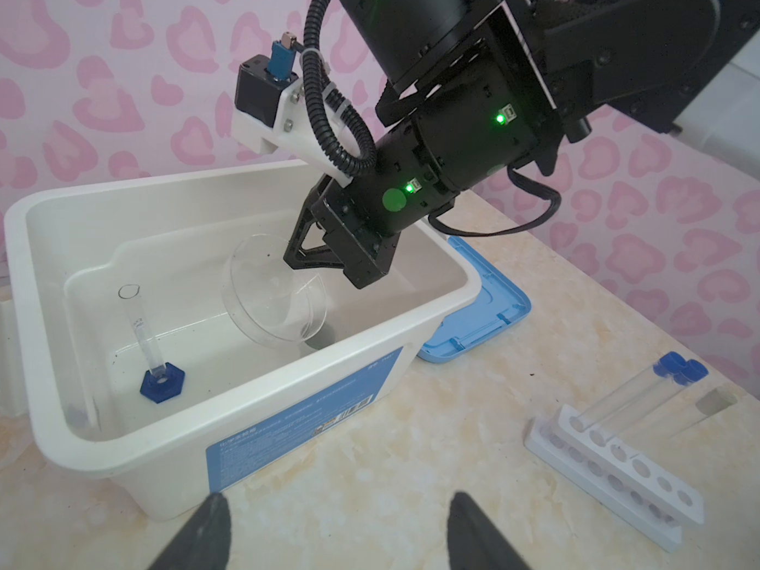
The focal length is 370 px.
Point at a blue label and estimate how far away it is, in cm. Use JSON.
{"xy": [252, 448], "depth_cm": 28.3}
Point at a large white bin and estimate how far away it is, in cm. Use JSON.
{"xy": [154, 233], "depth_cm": 35.3}
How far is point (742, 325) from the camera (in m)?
0.591
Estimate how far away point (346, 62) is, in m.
0.553
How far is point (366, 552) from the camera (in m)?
0.320
